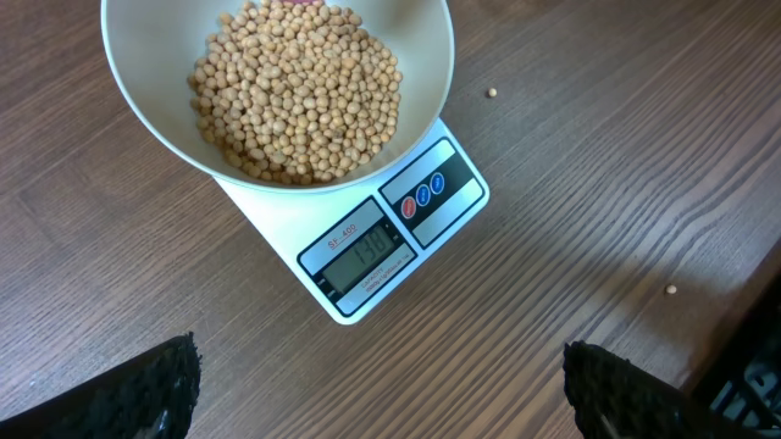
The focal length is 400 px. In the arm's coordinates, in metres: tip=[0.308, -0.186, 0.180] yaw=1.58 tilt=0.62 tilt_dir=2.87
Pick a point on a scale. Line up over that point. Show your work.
Scale: pixel (354, 237)
Going straight down, the gripper lands at: (338, 305)
Error right in the image ≈ 0.009 m
Error up in the image ≈ 0.046 m
Image right, in the arm's axes = (cos(yaw), sin(yaw)) = (cos(1.58), sin(1.58)) = (-0.009, 1.000)
Image up, in the arm's axes = (-sin(yaw), cos(yaw)) = (-1.000, -0.009)
Move = error right × image right + error up × image up = 0.009 × (-0.009, 1.000) + 0.046 × (-1.000, -0.009) = (-0.046, 0.009) m
New position = tip + move = (0.308, -0.186) + (-0.046, 0.009) = (0.262, -0.177) m
Length of the move = √((-0.046)² + 0.009²) = 0.047 m
Lined up to begin with (within 0.02 m)? 0.047 ≥ 0.02, so no
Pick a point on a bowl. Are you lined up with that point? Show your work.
Bowl: pixel (155, 29)
Going straight down, the gripper lands at: (338, 305)
Error right in the image ≈ -0.104 m
Error up in the image ≈ 0.146 m
Image right, in the arm's axes = (cos(yaw), sin(yaw)) = (cos(1.58), sin(1.58)) = (-0.009, 1.000)
Image up, in the arm's axes = (-sin(yaw), cos(yaw)) = (-1.000, -0.009)
Move = error right × image right + error up × image up = -0.104 × (-0.009, 1.000) + 0.146 × (-1.000, -0.009) = (-0.145, -0.105) m
New position = tip + move = (0.308, -0.186) + (-0.145, -0.105) = (0.163, -0.291) m
Length of the move = √((-0.145)² + (-0.105)²) = 0.179 m
Lined up (within 0.02 m)? 0.179 ≥ 0.02, so no
